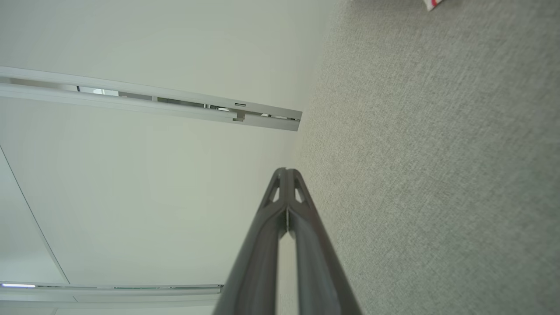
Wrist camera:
> Give me the difference in range between the spot at pixel (211, 89) and the spot at pixel (401, 243), the first being farther. (in meters) A rough figure will do. Number only.
0.48
> distance from camera to the spot at pixel (56, 15)? (in meters) A rough figure will do. Number only.
0.48
> Check which of the spot at pixel (292, 45) and the spot at pixel (51, 257) is farther from the camera.
spot at pixel (51, 257)
> For this image, determine the depth of the spot at pixel (338, 124). (in meters) A rough figure will do. Number only.
0.25
> Based on this photo, what's the distance between the spot at pixel (338, 124) and the spot at pixel (292, 45)? (in meters) A rough figure will do. Number only.
0.46
